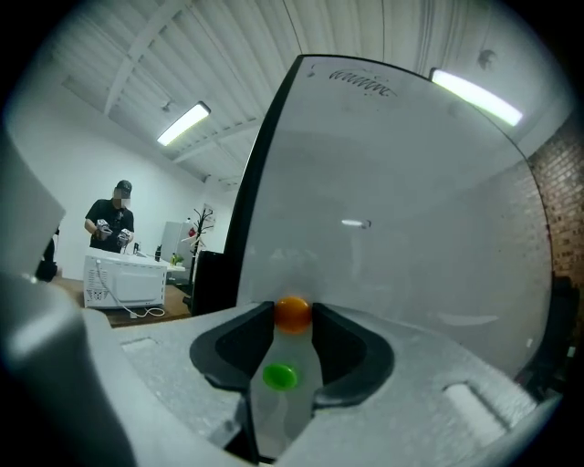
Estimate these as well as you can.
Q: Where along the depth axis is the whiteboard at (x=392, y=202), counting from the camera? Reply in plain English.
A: The distance from the camera to the whiteboard at (x=392, y=202) comes out to 9.9 cm.
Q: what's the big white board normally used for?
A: it's normally used for writing and drawing on with dry-erase markers.
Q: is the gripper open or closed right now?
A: closed around something orange
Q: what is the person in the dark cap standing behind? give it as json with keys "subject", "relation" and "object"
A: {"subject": "person in dark cap", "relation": "behind", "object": "white microwave"}
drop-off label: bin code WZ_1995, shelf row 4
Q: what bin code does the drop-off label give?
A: WZ_1995
